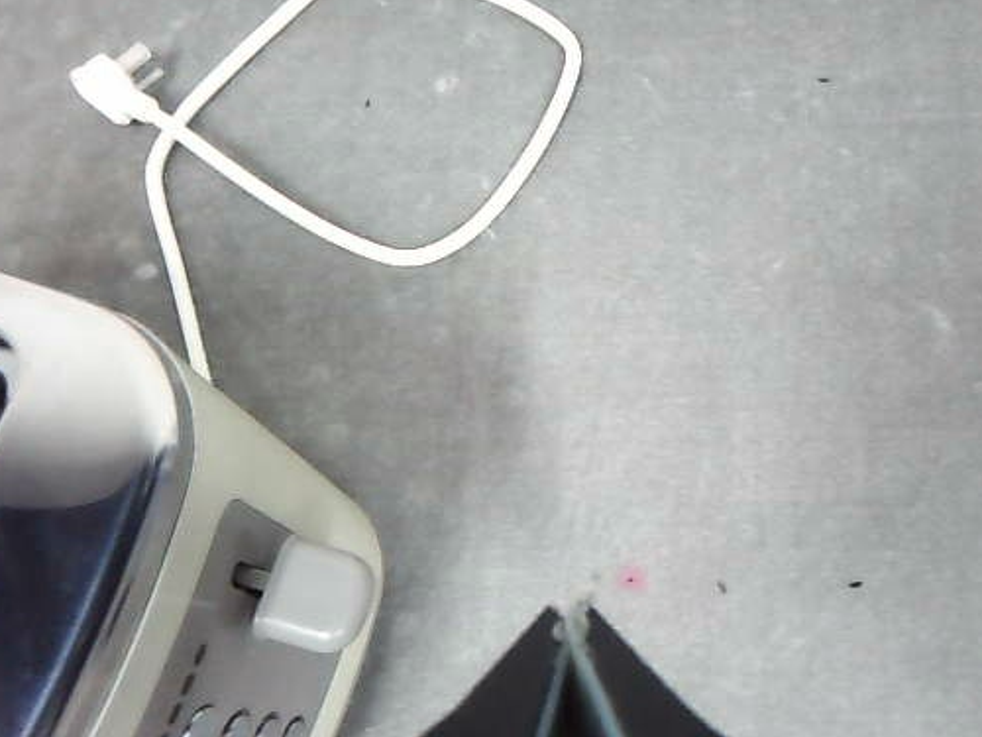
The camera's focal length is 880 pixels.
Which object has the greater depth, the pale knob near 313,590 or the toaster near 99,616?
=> pale knob
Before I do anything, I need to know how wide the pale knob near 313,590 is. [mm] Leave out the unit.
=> 26
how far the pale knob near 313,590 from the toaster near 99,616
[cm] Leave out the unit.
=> 4.9
